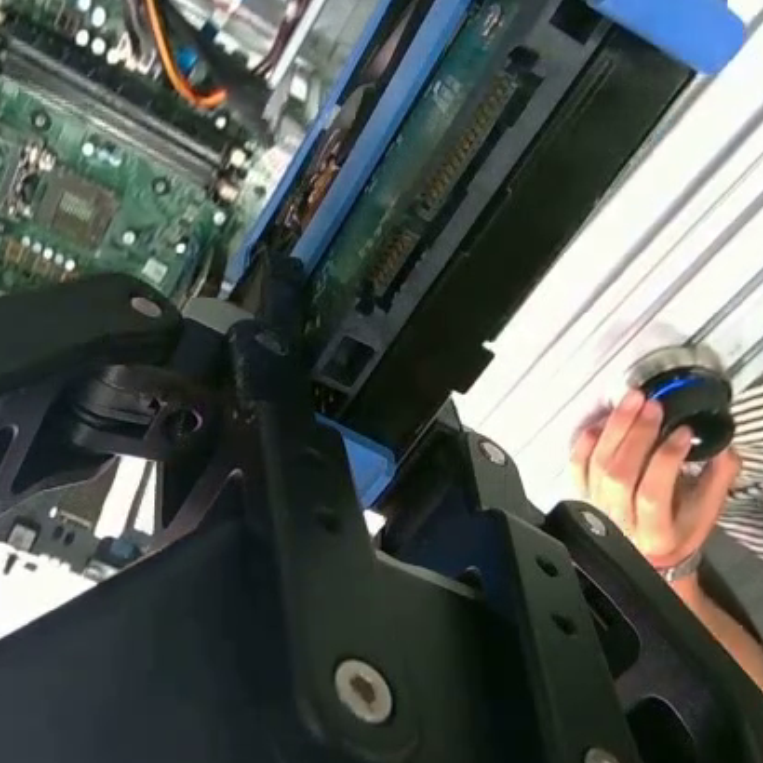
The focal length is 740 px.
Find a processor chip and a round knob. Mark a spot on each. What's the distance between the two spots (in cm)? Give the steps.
Processor chip: at (79, 209), depth ~ 44.2 cm
Round knob: at (687, 380), depth ~ 47.4 cm
Gap across the image ~ 39.7 cm
Depth gap = 47.4 - 44.2 = 3.2 cm
Distance = sqrt(gap across the image**2 + depth gap**2) = sqrt(39.7**2 + 3.2**2) = 39.8 cm
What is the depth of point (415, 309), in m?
0.11
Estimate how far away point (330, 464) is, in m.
0.09
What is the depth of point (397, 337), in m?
0.12
